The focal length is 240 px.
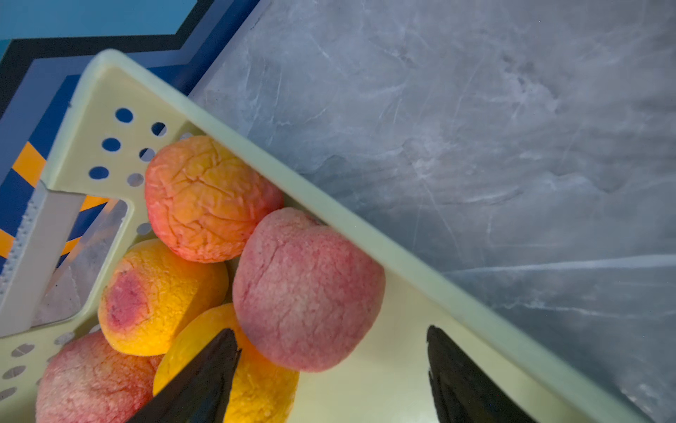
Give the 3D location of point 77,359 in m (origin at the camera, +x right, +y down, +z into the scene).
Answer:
(-0.135, 0.076, 0.127)

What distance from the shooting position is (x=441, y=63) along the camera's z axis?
13.2 cm

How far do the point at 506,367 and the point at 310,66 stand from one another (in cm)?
18.8

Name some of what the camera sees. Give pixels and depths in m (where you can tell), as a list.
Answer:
- green basket (365, 234)
- pink peach (308, 290): 0.085 m

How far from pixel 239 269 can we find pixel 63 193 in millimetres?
93

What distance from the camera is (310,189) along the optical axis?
0.201 ft

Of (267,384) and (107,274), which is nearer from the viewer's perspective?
(267,384)

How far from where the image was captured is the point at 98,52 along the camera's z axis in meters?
0.166

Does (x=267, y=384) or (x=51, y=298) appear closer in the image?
(x=267, y=384)

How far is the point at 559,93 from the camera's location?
11.4 centimetres

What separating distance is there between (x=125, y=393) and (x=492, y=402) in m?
0.172

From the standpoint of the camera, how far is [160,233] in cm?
10.9

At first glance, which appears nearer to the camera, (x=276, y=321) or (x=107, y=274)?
(x=276, y=321)

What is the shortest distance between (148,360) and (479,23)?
257 millimetres

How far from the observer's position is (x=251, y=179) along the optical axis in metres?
0.116

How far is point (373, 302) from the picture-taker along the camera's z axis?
9.4cm

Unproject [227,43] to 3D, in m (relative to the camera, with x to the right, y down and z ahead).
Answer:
(-0.088, -0.130, 0.203)

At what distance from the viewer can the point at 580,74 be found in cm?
11.1
